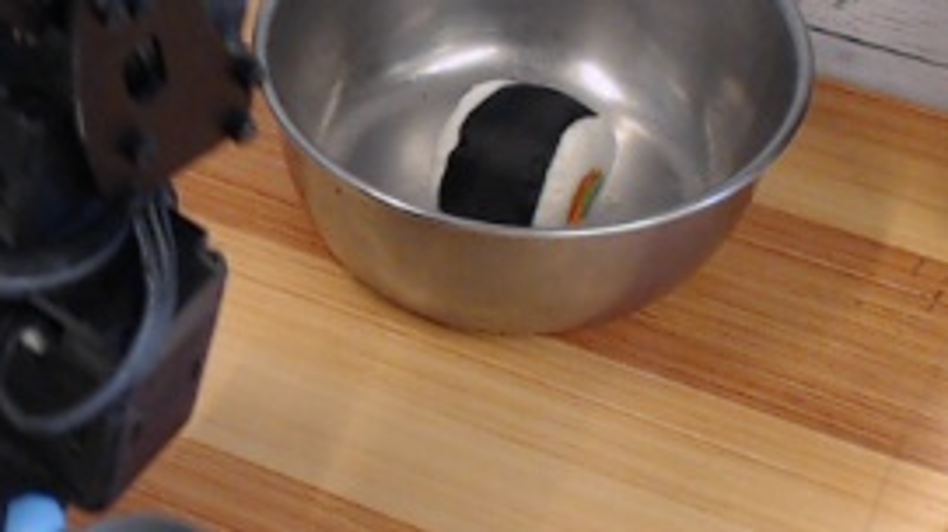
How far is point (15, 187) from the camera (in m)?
0.316
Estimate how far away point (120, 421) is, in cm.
34.0
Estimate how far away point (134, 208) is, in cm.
32.6
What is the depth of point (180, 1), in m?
0.293
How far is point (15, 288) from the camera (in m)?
0.330
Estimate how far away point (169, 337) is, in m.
0.335
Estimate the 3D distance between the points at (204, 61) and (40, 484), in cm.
8.8
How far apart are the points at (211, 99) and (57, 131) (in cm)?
2.6
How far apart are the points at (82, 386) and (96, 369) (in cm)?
0.7
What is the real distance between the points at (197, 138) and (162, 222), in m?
0.020
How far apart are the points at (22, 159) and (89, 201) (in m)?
0.023
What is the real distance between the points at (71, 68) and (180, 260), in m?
0.057
